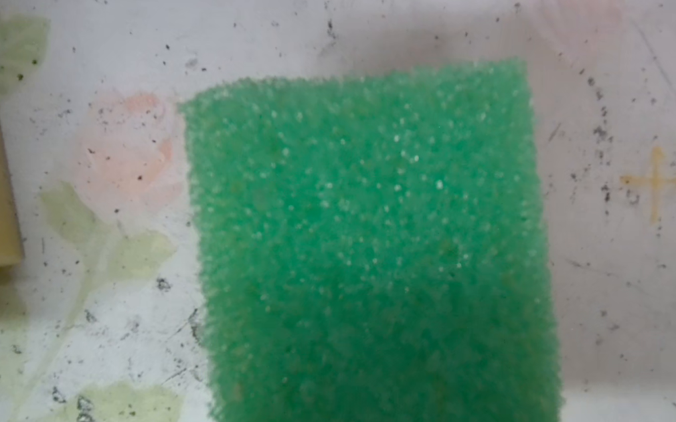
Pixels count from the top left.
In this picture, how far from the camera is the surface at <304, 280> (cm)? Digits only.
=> 8.5
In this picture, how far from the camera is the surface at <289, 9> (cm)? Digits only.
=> 18.4
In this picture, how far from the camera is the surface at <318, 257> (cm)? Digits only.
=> 8.5
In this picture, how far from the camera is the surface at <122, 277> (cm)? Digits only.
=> 18.5
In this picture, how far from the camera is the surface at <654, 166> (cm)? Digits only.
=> 15.5
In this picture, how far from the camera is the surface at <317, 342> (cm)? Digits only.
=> 8.3
